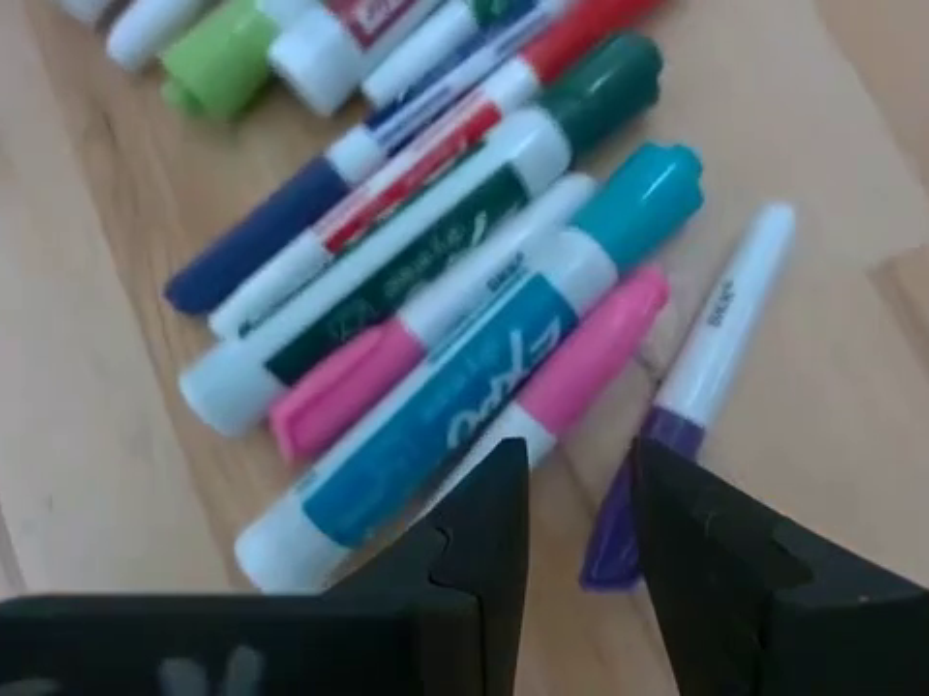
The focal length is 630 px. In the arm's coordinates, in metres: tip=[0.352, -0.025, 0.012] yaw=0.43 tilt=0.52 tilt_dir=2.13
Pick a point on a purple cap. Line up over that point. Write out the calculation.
Purple cap: at (676, 430)
Going straight down, the gripper lands at: (578, 455)
Offset right in the image ≈ 0.019 m
Offset up in the image ≈ 0.005 m
Image right, in the arm's axes = (cos(yaw), sin(yaw)) = (cos(0.43), sin(0.43)) = (0.909, 0.417)
Image up, in the arm's axes = (-sin(yaw), cos(yaw)) = (-0.417, 0.909)
Move = offset right · image right + offset up · image up = 0.019 · (0.909, 0.417) + 0.005 · (-0.417, 0.909) = (0.015, 0.012) m
Goal = tip + move = (0.352, -0.025) + (0.015, 0.012) = (0.367, -0.013) m
Distance to move = √(0.015² + 0.012²) = 0.019 m
Lined up to begin with (within 0.02 m)? 0.019 < 0.02, so yes
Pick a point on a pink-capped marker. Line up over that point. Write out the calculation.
Pink-capped marker: at (577, 377)
Going straight down, the gripper lands at: (578, 455)
Offset right in the image ≈ -0.001 m
Offset up in the image ≈ 0.016 m
Image right, in the arm's axes = (cos(yaw), sin(yaw)) = (cos(0.43), sin(0.43)) = (0.909, 0.417)
Image up, in the arm's axes = (-sin(yaw), cos(yaw)) = (-0.417, 0.909)
Move = offset right · image right + offset up · image up = -0.001 · (0.909, 0.417) + 0.016 · (-0.417, 0.909) = (-0.008, 0.014) m
Goal = tip + move = (0.352, -0.025) + (-0.008, 0.014) = (0.344, -0.011) m
Distance to move = √((-0.008)² + 0.014²) = 0.016 m
Lined up to begin with (within 0.02 m)? 0.016 < 0.02, so yes
